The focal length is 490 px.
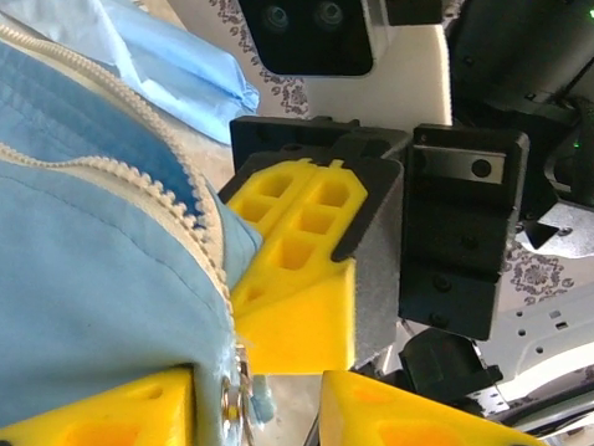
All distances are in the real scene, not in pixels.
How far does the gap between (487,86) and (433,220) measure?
7.8 centimetres

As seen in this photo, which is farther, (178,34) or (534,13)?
(178,34)

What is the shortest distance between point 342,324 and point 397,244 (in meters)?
0.03

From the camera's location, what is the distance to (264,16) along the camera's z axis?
14.9 cm

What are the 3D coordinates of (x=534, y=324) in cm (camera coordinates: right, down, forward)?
(19.7, 8.4, 42.2)

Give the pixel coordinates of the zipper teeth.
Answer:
(114, 168)

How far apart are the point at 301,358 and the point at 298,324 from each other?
0.01m

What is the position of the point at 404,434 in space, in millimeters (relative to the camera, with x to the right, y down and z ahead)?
(16, 31, 75)

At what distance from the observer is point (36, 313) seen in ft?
0.28

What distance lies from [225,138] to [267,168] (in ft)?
1.50

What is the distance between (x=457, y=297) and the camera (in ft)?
0.55

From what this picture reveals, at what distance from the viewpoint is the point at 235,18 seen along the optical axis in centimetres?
76.4

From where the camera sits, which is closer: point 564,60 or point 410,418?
point 410,418

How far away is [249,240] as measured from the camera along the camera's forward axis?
12.7 cm

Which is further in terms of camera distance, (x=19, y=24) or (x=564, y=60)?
(x=19, y=24)

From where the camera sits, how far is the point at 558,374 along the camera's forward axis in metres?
0.42

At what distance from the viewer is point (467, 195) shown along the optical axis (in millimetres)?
163

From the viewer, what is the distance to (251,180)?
153mm
